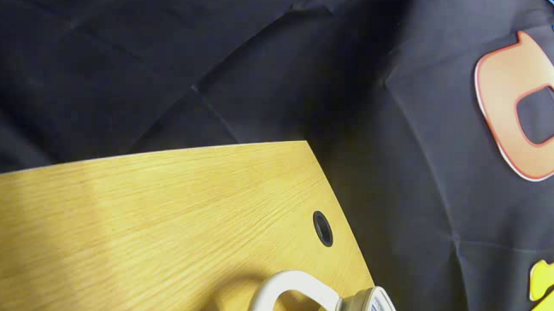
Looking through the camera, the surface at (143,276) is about 10 cm away.
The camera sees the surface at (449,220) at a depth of 39 cm.
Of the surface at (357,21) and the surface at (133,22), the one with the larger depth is the surface at (357,21).
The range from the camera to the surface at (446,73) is 39 cm.
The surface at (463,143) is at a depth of 38 cm.
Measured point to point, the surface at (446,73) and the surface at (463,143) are 14 cm apart.
